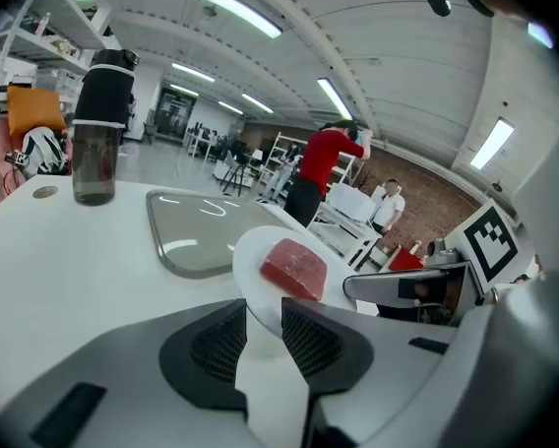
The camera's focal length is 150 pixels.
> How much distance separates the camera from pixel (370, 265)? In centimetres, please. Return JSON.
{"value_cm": 302.8}
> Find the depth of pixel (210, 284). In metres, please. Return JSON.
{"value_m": 0.170}
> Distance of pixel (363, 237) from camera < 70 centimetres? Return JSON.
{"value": false}
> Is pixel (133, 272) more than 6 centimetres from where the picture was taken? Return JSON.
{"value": true}
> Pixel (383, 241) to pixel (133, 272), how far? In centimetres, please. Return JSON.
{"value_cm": 403.2}
